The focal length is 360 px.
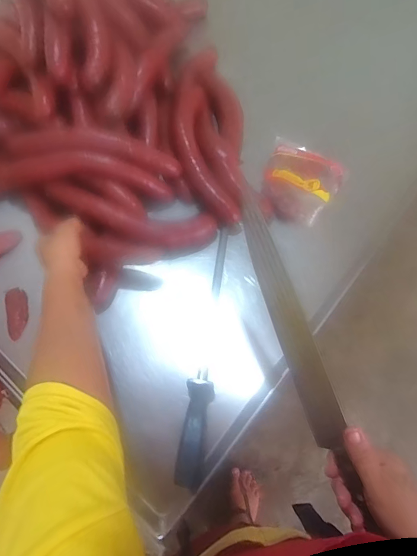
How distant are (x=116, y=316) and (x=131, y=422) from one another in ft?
0.510

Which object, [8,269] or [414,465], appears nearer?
[8,269]

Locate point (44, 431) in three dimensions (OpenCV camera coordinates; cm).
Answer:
(-12.9, 12.0, 28.1)

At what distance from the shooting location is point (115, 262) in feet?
1.800

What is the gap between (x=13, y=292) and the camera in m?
0.535

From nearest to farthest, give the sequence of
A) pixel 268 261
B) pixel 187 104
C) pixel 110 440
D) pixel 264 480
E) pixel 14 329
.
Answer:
pixel 110 440
pixel 268 261
pixel 14 329
pixel 187 104
pixel 264 480

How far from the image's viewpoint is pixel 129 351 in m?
0.514

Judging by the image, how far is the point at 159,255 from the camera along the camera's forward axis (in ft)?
1.896

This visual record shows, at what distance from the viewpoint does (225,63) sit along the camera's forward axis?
1330mm

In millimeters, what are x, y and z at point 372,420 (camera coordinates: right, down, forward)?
(633, 551, 1379)

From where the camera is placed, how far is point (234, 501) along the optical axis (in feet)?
3.639

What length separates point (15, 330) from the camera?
1.724ft

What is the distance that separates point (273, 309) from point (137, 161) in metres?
0.337

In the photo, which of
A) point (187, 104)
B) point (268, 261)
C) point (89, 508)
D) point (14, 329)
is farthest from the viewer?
point (187, 104)

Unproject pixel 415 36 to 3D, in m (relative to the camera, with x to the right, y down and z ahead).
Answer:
(0.751, -0.875, 1.294)

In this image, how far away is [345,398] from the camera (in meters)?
1.409

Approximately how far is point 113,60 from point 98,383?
20.57 inches

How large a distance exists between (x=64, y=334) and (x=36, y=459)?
5.60 inches

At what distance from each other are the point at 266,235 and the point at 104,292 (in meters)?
0.284

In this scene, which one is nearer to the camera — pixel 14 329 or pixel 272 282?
pixel 272 282

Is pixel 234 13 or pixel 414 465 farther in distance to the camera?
pixel 414 465

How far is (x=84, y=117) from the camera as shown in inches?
23.36

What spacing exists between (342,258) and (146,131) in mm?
403
